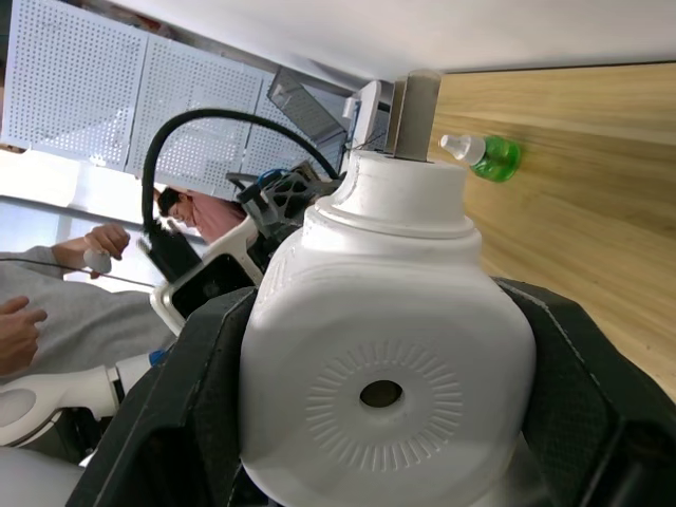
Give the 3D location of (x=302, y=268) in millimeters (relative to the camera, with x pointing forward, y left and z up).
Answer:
(76, 7, -3)

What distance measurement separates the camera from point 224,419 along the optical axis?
0.236 ft

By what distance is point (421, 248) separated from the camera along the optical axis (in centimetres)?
7.5

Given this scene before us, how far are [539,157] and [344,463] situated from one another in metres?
0.390

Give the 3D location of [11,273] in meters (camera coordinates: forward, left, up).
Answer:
(0.874, 0.706, -0.048)

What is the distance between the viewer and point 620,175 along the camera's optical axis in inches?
12.14

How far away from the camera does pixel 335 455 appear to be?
8.1 centimetres

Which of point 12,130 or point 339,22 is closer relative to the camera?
point 339,22

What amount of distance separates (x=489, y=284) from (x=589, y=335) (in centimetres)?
1.8

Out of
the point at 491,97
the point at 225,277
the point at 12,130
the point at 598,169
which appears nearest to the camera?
the point at 225,277

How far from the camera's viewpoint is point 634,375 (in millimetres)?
62

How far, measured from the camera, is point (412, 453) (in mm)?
82

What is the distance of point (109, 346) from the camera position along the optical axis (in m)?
0.846

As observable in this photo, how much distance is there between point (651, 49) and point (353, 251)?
35.7 centimetres

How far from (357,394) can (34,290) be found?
1021mm

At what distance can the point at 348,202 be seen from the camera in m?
0.080

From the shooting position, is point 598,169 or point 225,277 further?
point 598,169

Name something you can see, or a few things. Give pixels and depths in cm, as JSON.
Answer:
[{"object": "spare bottle", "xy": [484, 153], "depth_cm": 42.4}]
